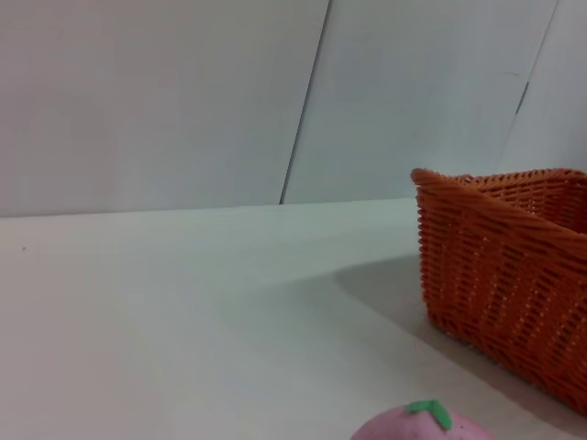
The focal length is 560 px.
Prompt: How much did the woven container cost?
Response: I can't tell its price from the photo.

Prompt: At what distance from the camera does pixel (x=87, y=145) appear, in inches?
Response: About 15.6 inches.

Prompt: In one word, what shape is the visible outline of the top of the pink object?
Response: Rounded

Prompt: Depth estimate for pixel (x=548, y=132), please. Answer in inches.
Response: 30.4 inches.

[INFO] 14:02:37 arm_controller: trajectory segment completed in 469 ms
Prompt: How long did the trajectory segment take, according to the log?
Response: It took 469 ms.

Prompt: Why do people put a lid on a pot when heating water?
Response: A lid keeps the heat in, so the water boils faster.

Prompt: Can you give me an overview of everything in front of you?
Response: I see a plain white surface with a pale panelled wall behind it. A reddish-orange woven basket stands on the right, partly cut off by the edge of the view. At the bottom there is part of a pink object with a green piece on top.

